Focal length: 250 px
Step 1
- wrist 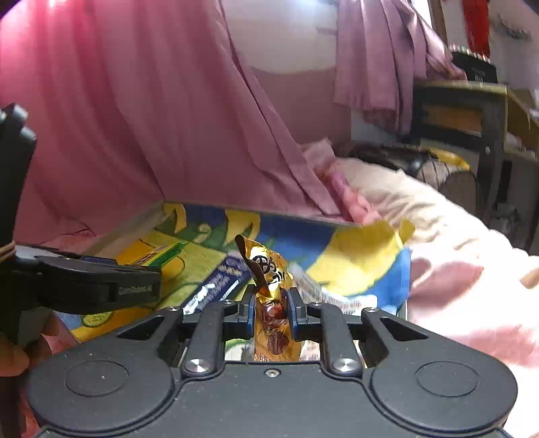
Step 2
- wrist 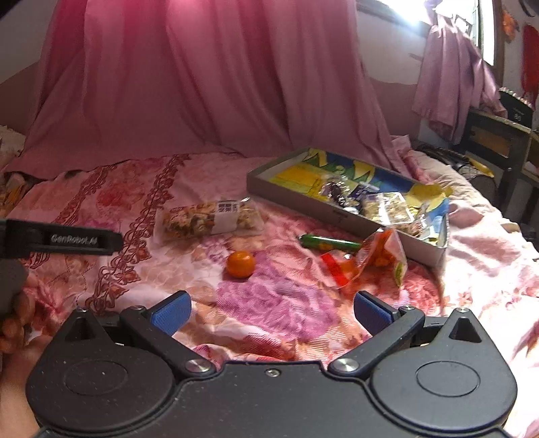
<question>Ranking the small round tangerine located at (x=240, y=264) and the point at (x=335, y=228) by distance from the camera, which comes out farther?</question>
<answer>The point at (x=335, y=228)</answer>
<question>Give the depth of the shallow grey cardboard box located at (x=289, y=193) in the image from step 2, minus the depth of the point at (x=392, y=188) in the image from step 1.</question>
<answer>2.9 inches</answer>
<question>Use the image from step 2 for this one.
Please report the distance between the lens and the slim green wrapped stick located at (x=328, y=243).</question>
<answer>13.2 inches</answer>
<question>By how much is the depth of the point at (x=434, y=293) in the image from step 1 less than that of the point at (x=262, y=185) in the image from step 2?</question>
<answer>9.1 inches</answer>
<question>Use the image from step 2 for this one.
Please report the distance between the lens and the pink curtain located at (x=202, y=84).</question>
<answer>22.2 inches</answer>
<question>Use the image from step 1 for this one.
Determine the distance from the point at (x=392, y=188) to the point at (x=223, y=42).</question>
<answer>15.1 inches</answer>
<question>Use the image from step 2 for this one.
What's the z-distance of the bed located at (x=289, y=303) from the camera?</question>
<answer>10.2 inches</answer>
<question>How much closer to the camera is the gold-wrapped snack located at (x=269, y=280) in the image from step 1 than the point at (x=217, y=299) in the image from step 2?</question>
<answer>4.6 inches</answer>
